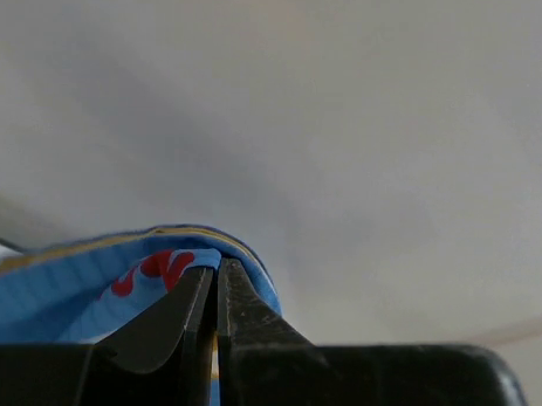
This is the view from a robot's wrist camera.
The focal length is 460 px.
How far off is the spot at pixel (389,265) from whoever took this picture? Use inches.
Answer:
Close to 23.0 in.
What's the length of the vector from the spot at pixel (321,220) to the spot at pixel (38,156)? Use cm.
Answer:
About 29.0 cm, straight-line.
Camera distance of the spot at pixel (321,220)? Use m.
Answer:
Around 0.501 m.
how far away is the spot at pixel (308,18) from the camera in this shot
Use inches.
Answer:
Estimated at 12.3 in.
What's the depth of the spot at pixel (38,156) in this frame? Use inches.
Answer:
Roughly 15.7 in from the viewpoint.
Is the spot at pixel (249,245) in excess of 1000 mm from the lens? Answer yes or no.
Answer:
No.
